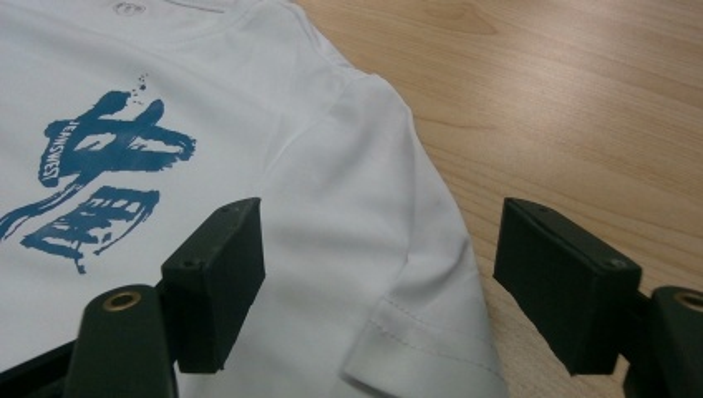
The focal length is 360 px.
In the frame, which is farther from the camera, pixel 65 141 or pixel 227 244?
pixel 65 141

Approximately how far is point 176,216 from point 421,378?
0.322 ft

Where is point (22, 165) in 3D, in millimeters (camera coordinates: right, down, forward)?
(-127, -13, 139)

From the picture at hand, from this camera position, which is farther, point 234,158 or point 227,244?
point 234,158

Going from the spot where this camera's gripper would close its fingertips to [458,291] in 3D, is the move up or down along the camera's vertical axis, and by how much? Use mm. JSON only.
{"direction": "down", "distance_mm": 23}

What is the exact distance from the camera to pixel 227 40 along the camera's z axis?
0.176 m

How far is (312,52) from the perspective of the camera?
0.565ft

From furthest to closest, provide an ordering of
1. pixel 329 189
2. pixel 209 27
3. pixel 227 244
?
pixel 209 27
pixel 329 189
pixel 227 244

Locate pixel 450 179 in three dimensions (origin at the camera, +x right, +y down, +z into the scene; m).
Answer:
(0.037, -0.007, 0.136)

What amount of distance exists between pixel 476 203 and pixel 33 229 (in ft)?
0.516

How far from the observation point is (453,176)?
0.449ft

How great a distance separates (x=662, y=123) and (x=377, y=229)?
0.131 meters

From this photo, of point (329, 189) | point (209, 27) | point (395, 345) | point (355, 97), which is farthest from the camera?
point (209, 27)

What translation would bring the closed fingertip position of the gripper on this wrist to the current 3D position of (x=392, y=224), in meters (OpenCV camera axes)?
(0.006, 0.003, 0.015)

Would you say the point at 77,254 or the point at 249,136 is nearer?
the point at 77,254

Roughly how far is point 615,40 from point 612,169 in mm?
85

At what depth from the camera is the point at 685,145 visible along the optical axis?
0.476 ft

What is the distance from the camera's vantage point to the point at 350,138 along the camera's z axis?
0.478 ft

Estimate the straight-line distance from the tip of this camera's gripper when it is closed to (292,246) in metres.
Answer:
0.033

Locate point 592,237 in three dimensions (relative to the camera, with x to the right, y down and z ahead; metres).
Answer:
(0.048, 0.008, 0.072)

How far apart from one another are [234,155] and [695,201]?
174mm

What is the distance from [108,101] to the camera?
0.157 metres

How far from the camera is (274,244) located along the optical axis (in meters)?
0.125

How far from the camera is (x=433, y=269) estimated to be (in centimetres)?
11.7

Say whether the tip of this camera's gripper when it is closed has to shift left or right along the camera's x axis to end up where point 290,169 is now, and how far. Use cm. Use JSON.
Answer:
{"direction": "left", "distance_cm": 3.2}

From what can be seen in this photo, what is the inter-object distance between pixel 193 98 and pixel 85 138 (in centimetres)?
4.5

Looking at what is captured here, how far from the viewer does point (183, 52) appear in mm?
172
